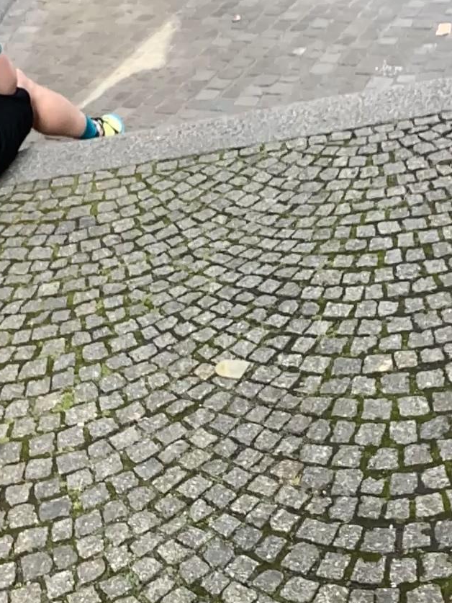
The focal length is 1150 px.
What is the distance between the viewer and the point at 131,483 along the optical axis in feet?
7.60

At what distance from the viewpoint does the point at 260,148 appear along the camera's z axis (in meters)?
3.51

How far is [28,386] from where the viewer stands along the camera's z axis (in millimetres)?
2667

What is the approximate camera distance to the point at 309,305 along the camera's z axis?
8.91 ft

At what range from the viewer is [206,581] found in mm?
2057

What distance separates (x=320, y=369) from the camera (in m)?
2.50

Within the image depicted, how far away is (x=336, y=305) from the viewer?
269cm

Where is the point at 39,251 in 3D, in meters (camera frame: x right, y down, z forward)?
(-0.51, -0.14, 3.22)

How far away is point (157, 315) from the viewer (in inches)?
111

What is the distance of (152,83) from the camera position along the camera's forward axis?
488cm

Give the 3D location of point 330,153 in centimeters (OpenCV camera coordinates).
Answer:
(31, -43, 337)
